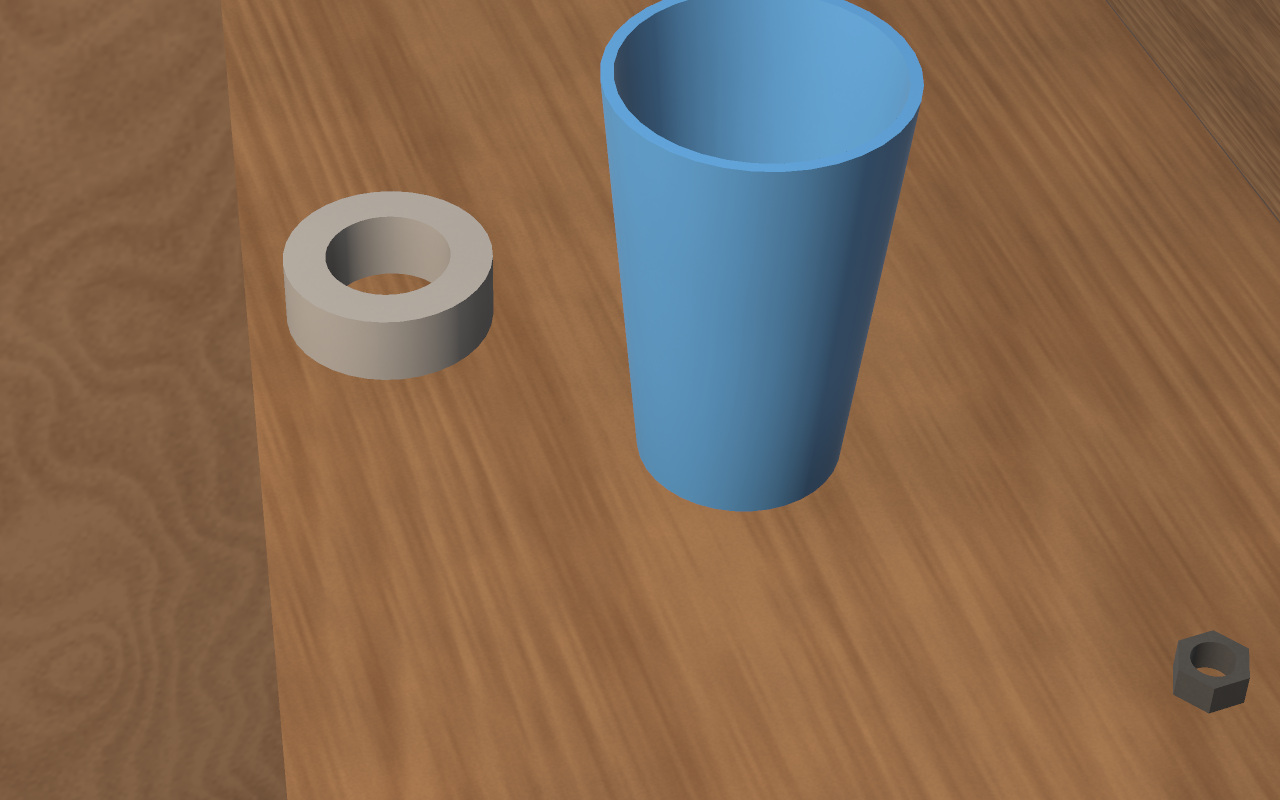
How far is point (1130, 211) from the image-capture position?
0.805 meters

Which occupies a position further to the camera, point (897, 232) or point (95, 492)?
point (897, 232)

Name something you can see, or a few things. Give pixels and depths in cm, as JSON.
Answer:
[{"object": "nut", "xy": [1216, 658], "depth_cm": 67.5}]

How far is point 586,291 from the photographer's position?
77.4cm

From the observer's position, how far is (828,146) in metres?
0.700

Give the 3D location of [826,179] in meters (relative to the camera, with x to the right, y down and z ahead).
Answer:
(0.040, -0.048, 0.636)

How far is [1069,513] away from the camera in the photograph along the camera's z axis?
0.715m

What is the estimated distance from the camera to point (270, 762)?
0.601 metres

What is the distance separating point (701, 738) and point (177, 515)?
0.160 metres

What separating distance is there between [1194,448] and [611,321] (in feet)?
0.500

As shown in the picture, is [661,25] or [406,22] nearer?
[661,25]

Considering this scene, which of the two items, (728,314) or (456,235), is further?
(456,235)

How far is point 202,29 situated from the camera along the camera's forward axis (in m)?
0.481

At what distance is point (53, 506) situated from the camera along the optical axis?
0.528 metres

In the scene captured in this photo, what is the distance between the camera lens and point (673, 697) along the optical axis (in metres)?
0.666

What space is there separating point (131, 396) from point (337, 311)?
0.216 m

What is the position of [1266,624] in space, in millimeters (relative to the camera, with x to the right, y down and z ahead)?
(146, 52, 688)

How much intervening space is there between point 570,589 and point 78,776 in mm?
153
